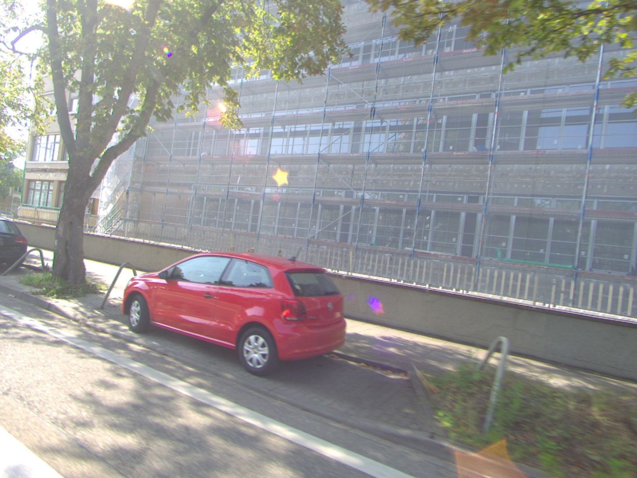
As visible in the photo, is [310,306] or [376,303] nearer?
[310,306]

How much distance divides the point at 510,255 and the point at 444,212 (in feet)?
10.2

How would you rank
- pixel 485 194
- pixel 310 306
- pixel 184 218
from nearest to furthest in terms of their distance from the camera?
pixel 310 306, pixel 485 194, pixel 184 218

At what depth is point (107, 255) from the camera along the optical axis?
1451 cm

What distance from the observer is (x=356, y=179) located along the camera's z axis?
1969cm

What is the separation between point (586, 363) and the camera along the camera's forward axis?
276 inches

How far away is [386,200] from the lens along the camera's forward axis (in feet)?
56.2

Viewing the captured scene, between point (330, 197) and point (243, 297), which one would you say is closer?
point (243, 297)

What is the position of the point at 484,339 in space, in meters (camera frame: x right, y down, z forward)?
(3.30, 1.92, 7.84)

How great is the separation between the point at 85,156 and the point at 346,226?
11.5m

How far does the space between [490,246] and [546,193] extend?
319 centimetres

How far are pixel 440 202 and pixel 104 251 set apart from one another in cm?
1313

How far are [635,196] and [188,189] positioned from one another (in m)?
23.2

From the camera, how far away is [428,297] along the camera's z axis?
847 centimetres

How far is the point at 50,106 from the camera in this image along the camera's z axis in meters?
10.5

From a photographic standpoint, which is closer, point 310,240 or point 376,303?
point 376,303

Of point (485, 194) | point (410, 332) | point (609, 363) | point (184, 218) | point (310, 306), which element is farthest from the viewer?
point (184, 218)

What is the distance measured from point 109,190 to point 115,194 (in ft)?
14.0

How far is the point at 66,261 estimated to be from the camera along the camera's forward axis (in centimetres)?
860

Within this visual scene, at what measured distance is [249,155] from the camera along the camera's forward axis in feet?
70.0

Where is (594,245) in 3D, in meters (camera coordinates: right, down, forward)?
(9.21, 0.20, 13.25)

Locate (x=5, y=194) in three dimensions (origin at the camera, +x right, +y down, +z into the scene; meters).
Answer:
(-46.85, -6.34, 58.13)

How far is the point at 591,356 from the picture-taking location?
274 inches
